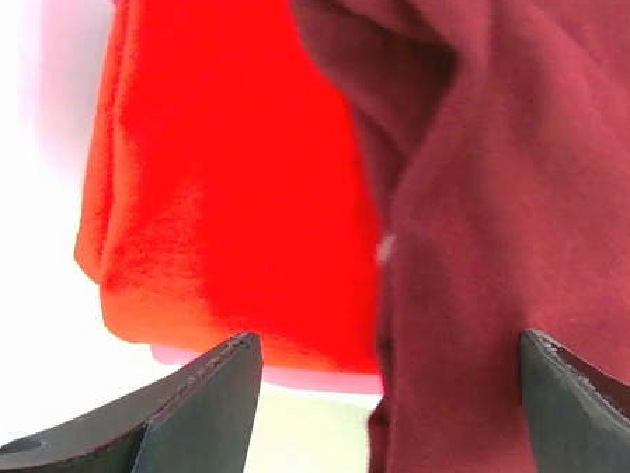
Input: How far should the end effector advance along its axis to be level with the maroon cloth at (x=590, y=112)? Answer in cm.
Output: 4.9
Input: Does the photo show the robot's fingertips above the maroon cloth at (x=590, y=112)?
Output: no
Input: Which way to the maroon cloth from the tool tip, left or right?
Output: right
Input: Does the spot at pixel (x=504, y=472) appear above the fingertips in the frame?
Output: no
